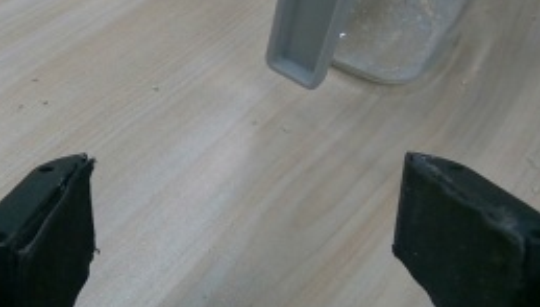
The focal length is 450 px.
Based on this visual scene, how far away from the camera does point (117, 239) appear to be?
0.477 feet

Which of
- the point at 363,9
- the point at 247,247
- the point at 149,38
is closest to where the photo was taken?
the point at 247,247

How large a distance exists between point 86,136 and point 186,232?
56 mm

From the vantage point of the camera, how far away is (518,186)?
180 millimetres

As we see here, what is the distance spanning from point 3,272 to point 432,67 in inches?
7.61

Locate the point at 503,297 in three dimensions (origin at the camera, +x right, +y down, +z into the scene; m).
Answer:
(0.034, 0.021, 0.072)

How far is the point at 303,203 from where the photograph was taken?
16.3cm

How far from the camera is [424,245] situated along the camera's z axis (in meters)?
0.091

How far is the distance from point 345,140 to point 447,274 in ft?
0.326

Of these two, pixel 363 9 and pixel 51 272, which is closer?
pixel 51 272

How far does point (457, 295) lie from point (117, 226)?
10.6cm

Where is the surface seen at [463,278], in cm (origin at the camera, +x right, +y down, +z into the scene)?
(3.2, 2.1, 8.1)

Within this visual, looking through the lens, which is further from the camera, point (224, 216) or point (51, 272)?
point (224, 216)

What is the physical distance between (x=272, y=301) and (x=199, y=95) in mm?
87

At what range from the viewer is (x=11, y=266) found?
0.061m

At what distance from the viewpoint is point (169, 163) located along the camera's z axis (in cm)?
16.4

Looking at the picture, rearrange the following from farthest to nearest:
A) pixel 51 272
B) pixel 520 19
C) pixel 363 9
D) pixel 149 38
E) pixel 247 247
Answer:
1. pixel 520 19
2. pixel 149 38
3. pixel 363 9
4. pixel 247 247
5. pixel 51 272

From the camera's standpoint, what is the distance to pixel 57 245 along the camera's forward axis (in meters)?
0.074

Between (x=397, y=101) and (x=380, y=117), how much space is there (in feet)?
0.043

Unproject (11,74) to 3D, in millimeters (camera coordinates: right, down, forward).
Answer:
(-109, -33, 178)

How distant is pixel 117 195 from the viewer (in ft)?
0.506

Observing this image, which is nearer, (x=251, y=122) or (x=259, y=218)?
(x=259, y=218)

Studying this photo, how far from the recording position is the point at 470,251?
0.259 feet
